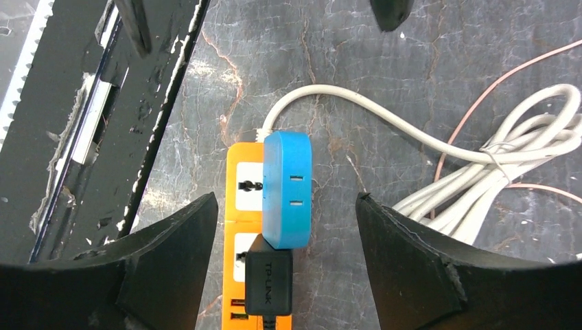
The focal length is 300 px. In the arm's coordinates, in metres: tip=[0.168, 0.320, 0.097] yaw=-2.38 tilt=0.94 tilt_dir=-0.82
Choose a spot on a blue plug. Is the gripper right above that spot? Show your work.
Blue plug: pixel (287, 144)
Where the gripper would land: (286, 199)
Offset right in the image ~ 0.001 m
Offset up in the image ~ 0.028 m
Image right, in the arm's axes = (cos(yaw), sin(yaw)) = (cos(-2.38), sin(-2.38)) = (-0.724, -0.690)
Image up, in the arm's axes = (-sin(yaw), cos(yaw)) = (0.690, -0.724)
Move = offset right * image right + offset up * image up = 0.001 * (-0.724, -0.690) + 0.028 * (0.690, -0.724) = (0.019, -0.021) m
New position = tip + move = (0.168, 0.320) + (0.019, -0.021) = (0.187, 0.299) m
Length of the move = sqrt(0.019**2 + (-0.021)**2) = 0.028 m
Lined up (within 0.02 m)? 0.028 >= 0.02, so no
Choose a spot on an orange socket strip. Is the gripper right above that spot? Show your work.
Orange socket strip: pixel (243, 213)
Where the gripper would land: (286, 199)
Offset right in the image ~ -0.029 m
Offset up in the image ~ -0.013 m
Image right, in the arm's axes = (cos(yaw), sin(yaw)) = (cos(-2.38), sin(-2.38)) = (-0.724, -0.690)
Image up, in the arm's axes = (-sin(yaw), cos(yaw)) = (0.690, -0.724)
Move = offset right * image right + offset up * image up = -0.029 * (-0.724, -0.690) + (-0.013) * (0.690, -0.724) = (0.012, 0.029) m
New position = tip + move = (0.168, 0.320) + (0.012, 0.029) = (0.180, 0.349) m
Length of the move = sqrt(0.012**2 + 0.029**2) = 0.031 m
Lined up (within 0.02 m)? 0.031 >= 0.02, so no
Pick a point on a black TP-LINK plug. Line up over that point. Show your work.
Black TP-LINK plug: pixel (268, 261)
Where the gripper would land: (286, 199)
Offset right in the image ~ -0.010 m
Offset up in the image ~ -0.033 m
Image right, in the arm's axes = (cos(yaw), sin(yaw)) = (cos(-2.38), sin(-2.38)) = (-0.724, -0.690)
Image up, in the arm's axes = (-sin(yaw), cos(yaw)) = (0.690, -0.724)
Move = offset right * image right + offset up * image up = -0.010 * (-0.724, -0.690) + (-0.033) * (0.690, -0.724) = (-0.016, 0.031) m
New position = tip + move = (0.168, 0.320) + (-0.016, 0.031) = (0.152, 0.351) m
Length of the move = sqrt((-0.016)**2 + 0.031**2) = 0.035 m
Lined up before the move (within 0.02 m)? 0.035 >= 0.02, so no
